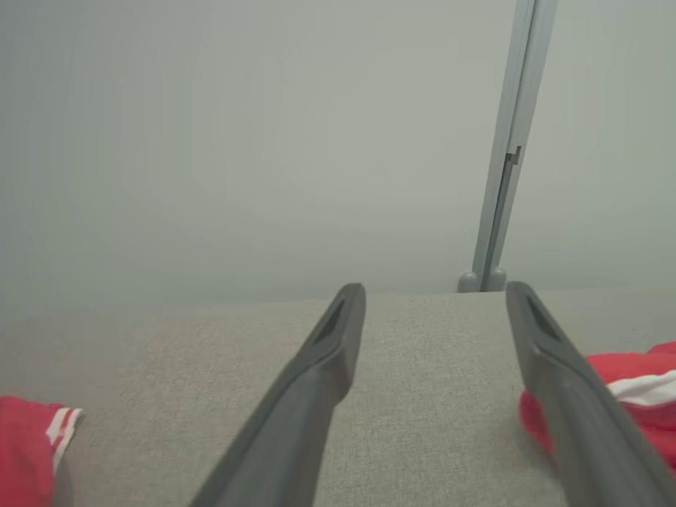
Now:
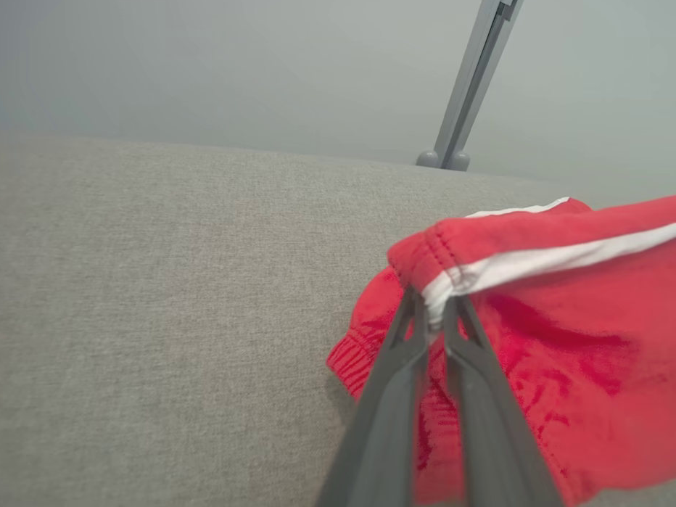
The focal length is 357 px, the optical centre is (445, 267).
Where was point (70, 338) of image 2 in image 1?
[200, 452]
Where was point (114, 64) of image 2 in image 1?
[228, 245]
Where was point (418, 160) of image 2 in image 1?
[459, 283]
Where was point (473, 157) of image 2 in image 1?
[509, 271]
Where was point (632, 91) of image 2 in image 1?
[645, 193]
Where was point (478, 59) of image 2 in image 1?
[497, 196]
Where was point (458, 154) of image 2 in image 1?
[495, 271]
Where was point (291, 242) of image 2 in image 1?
hidden
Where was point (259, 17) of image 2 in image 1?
[327, 200]
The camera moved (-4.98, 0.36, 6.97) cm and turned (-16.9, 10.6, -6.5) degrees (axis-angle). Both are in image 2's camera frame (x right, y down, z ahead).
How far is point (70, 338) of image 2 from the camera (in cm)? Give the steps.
Match in image 1: (200, 452)
Lens distortion: too large to triangulate
Depth by eye ≈ 14.4 cm
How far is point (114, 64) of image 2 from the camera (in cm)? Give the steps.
Match in image 1: (228, 245)
Lens distortion: too large to triangulate
Depth by eye ≈ 41.8 cm
